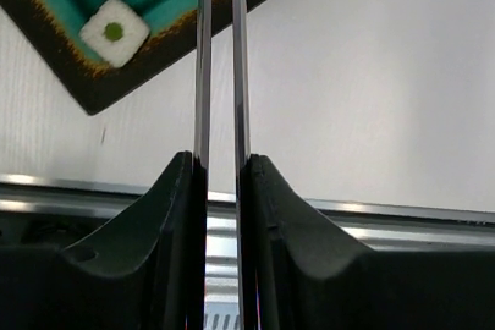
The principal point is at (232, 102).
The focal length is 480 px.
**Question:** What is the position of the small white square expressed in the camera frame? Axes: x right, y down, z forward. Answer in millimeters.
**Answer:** (-85, -50, 346)

